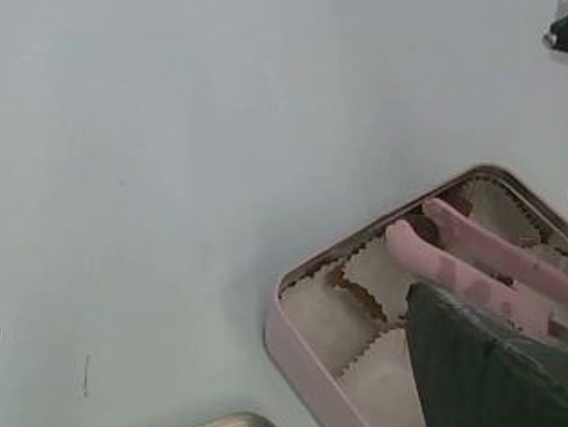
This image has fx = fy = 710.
[request] What is the distance between the camera and the point at <249, 319>? No need to be exact.
[reply] Roughly 0.43 meters from the viewpoint.
[request] please estimate depth for the point at <152, 65>
No need to be exact.
[reply] Roughly 0.56 meters from the viewpoint.
[request] Guess how far the point at <280, 413> is from the lens. No need to be exact.
[reply] Somewhere near 0.40 meters.
[request] So how much further back is the point at <366, 136> than the point at <372, 290>, then? No need to be exact.
[reply] About 0.10 meters.
